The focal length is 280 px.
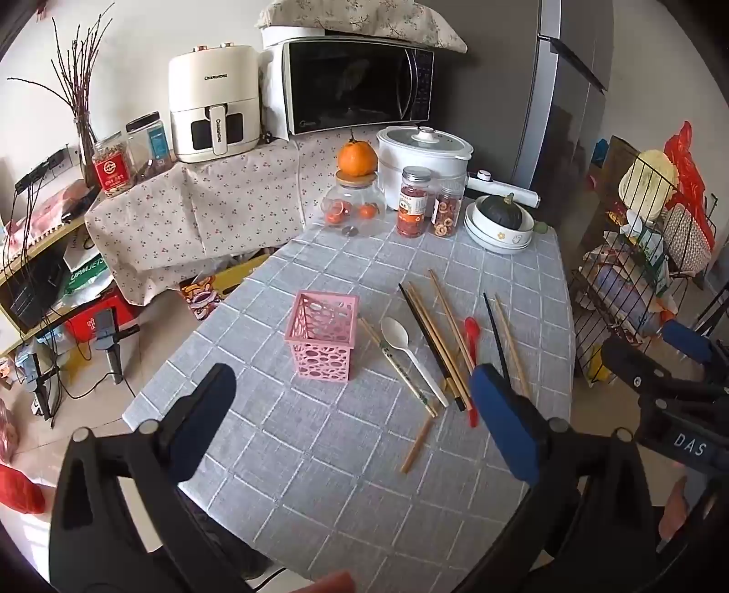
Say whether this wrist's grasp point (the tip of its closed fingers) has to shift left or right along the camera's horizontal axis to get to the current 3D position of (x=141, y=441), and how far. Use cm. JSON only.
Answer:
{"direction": "left", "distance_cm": 6.1}

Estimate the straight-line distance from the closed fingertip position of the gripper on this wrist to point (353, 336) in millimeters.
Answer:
172

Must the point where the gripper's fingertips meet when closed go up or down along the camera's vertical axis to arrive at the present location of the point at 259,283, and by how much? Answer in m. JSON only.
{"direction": "up", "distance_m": 0.042}

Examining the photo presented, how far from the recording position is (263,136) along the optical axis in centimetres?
64.8

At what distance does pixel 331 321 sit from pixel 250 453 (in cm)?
20.6

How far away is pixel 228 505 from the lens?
0.23 meters

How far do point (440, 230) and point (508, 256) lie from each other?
6.64 inches

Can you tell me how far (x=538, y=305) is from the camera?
1.508 ft

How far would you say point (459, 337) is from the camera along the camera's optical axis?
40.9 centimetres

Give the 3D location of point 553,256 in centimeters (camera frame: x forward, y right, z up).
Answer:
(56.5, 50.2, 7.8)

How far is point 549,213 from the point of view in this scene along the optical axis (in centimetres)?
97.6

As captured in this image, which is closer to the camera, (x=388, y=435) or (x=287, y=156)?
(x=388, y=435)

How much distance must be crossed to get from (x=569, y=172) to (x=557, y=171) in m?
0.20

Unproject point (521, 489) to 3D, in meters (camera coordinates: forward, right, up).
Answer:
(0.239, 0.218, -0.259)

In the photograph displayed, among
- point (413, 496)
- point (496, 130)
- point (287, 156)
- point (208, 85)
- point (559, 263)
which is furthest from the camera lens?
point (496, 130)

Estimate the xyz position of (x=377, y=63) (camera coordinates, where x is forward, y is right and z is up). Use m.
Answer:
(0.554, 0.066, 0.579)

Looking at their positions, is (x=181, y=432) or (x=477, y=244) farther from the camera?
(x=477, y=244)

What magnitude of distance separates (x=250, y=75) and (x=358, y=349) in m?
0.66

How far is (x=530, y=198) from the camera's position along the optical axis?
0.57 meters

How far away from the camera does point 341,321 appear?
373 millimetres

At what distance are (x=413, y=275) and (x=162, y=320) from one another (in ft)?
2.46

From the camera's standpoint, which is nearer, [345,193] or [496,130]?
[345,193]

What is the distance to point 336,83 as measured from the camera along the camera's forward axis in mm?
550

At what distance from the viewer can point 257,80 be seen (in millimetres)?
536

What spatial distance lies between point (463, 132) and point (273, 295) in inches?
33.29

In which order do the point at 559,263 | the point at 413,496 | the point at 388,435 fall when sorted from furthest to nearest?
the point at 559,263 > the point at 388,435 > the point at 413,496

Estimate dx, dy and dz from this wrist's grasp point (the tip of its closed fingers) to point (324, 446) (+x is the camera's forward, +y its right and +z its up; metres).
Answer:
(0.171, -0.034, -0.159)
